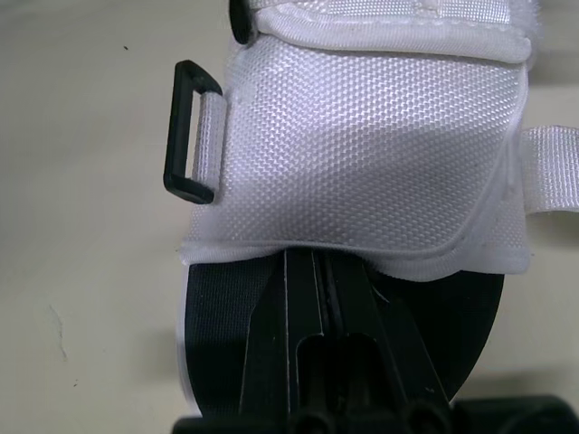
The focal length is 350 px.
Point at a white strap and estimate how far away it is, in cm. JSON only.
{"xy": [549, 146], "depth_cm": 10.0}
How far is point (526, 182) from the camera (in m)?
0.10
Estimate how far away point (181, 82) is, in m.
0.08
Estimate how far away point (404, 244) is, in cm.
8.0
